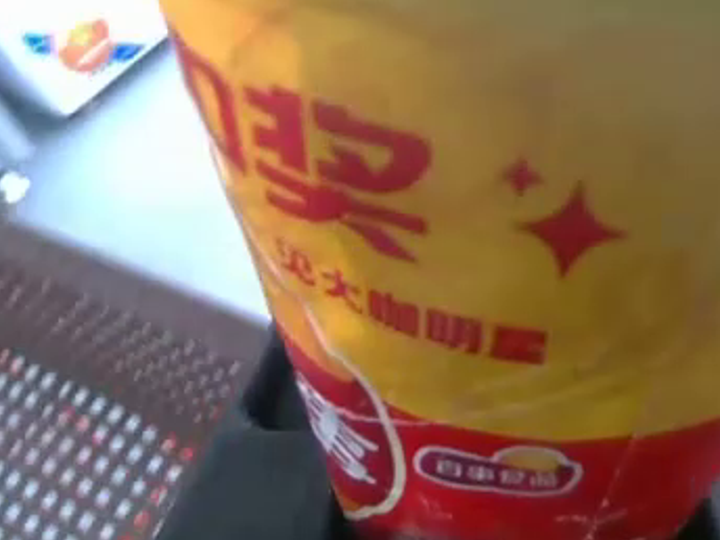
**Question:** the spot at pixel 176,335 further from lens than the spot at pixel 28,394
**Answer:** No

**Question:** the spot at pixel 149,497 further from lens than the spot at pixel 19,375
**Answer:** No

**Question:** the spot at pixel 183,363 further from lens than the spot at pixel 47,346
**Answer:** No

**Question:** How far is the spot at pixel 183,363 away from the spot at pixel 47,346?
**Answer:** 9.3 centimetres

